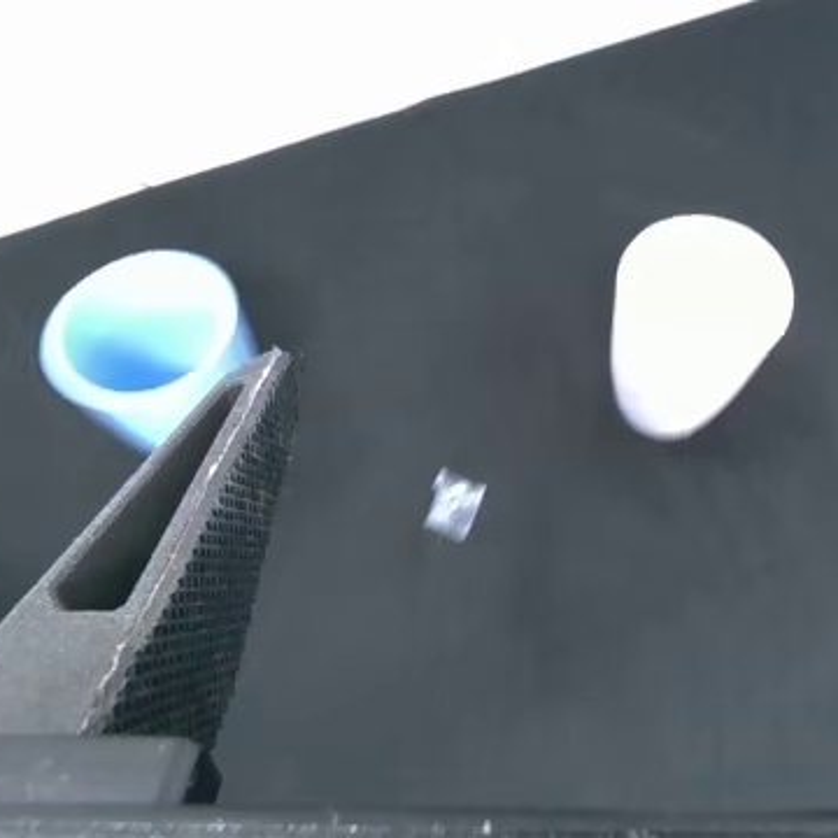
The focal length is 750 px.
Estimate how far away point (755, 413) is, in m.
0.412
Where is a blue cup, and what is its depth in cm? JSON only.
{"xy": [147, 336], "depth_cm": 36.7}
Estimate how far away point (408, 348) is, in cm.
42.9
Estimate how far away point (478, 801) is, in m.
0.324
